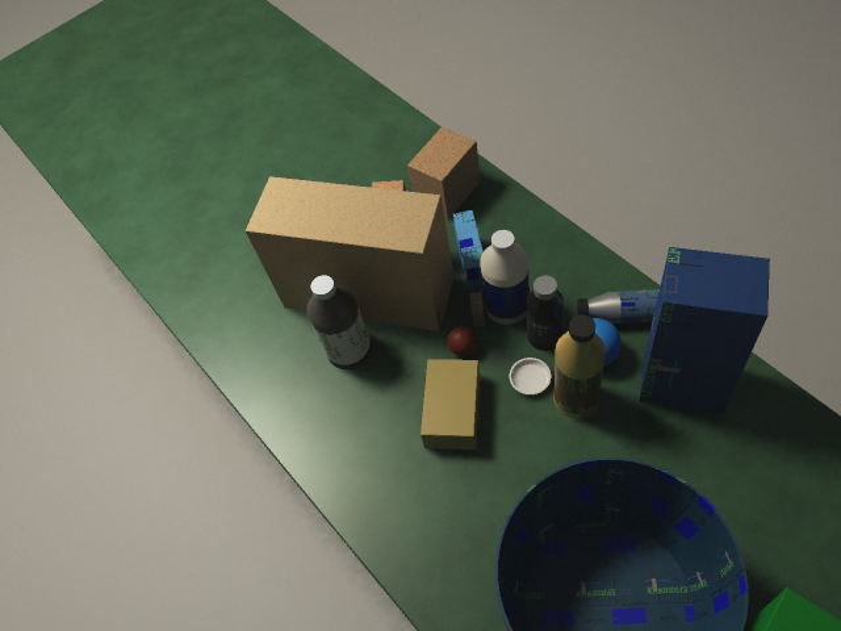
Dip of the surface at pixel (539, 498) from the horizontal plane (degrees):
86°
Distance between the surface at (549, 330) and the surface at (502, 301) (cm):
7.8 cm
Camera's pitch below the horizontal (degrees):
57°
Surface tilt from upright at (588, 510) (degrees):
22°
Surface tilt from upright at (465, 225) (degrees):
90°
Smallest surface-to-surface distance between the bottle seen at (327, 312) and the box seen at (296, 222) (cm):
1.9 cm
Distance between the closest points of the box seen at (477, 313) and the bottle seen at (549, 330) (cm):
6.2 cm
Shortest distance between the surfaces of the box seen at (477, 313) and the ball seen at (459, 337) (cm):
1.7 cm
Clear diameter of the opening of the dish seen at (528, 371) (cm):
5.2 cm
